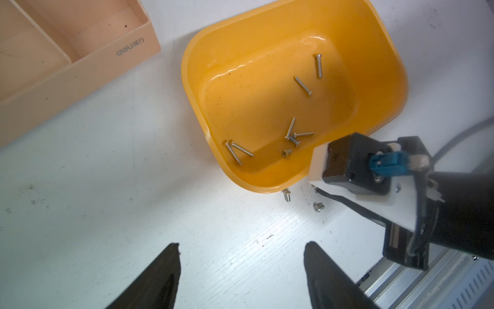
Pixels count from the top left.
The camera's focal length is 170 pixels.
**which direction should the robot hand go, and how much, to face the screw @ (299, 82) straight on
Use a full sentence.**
Relative to where the gripper currently aims, the screw @ (299, 82) lies 7.9 cm right and 6.0 cm up.

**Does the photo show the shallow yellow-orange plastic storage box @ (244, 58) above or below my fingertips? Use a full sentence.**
In the photo, the shallow yellow-orange plastic storage box @ (244, 58) is above the fingertips.

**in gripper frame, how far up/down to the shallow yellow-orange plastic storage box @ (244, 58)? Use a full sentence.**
The up/down offset of the shallow yellow-orange plastic storage box @ (244, 58) from the tool axis, in gripper coordinates, is 8.8 cm up.

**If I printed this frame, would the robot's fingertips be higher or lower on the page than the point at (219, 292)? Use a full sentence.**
The robot's fingertips are higher in the frame.

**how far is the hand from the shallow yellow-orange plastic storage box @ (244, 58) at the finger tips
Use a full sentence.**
Distance from the claw tips to the shallow yellow-orange plastic storage box @ (244, 58) is estimated at 21.8 cm.

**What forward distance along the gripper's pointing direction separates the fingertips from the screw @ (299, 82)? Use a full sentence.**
For the fingertips to be even with the screw @ (299, 82), the arm must advance 20.1 cm.

